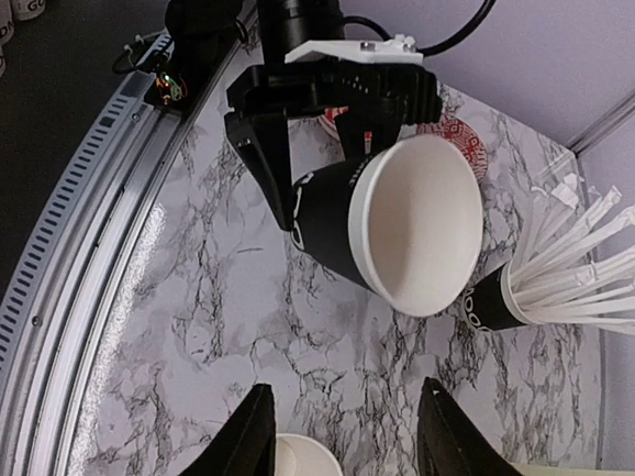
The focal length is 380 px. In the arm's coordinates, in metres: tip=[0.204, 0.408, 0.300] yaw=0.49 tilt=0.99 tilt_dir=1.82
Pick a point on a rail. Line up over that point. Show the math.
Rail: at (82, 245)
Going straight down, the gripper lands at: (245, 395)
Gap right in the image ≈ -0.192 m
Gap up in the image ≈ 0.133 m
Image right, in the arm's axes = (cos(yaw), sin(yaw)) = (cos(0.49), sin(0.49)) = (0.882, 0.471)
Image up, in the arm's axes = (-sin(yaw), cos(yaw)) = (-0.471, 0.882)
Move = gap right * image right + gap up * image up = -0.192 * (0.882, 0.471) + 0.133 * (-0.471, 0.882) = (-0.232, 0.027) m
Goal = tip + move = (0.204, 0.408) + (-0.232, 0.027) = (-0.028, 0.435) m
Distance to move = sqrt((-0.232)^2 + 0.027^2) = 0.234 m
Already lined up (within 0.02 m)? 0.234 >= 0.02, so no
